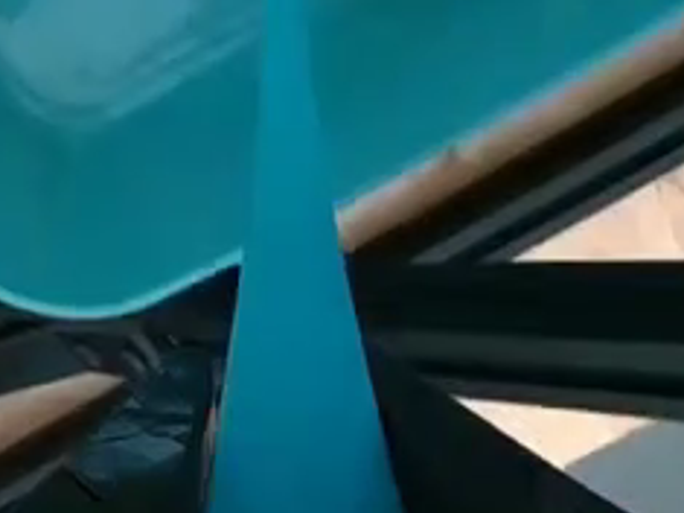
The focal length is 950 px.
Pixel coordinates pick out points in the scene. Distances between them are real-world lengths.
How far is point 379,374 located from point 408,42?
0.17 m

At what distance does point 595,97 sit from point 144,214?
15.7 centimetres

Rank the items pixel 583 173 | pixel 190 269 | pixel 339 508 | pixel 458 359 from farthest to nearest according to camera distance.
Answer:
pixel 583 173
pixel 190 269
pixel 458 359
pixel 339 508

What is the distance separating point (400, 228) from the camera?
12.76 inches

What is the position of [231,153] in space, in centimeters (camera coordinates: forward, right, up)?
(25.4, -3.1, 2.8)

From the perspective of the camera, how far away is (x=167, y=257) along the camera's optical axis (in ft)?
0.76

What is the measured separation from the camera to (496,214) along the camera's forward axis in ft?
1.06

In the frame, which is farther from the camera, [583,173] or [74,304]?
[583,173]

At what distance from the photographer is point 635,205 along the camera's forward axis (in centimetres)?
34.2

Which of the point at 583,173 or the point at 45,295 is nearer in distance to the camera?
the point at 45,295

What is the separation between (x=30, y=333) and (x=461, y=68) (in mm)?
142

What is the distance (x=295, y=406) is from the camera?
0.09m

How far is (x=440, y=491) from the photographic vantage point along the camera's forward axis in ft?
0.25

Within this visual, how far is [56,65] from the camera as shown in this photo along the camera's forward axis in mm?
264

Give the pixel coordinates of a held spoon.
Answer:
(277, 147)

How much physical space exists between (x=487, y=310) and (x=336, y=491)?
0.401ft

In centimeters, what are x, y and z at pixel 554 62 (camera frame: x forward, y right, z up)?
(23.6, 4.9, 4.6)

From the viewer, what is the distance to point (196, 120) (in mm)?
267
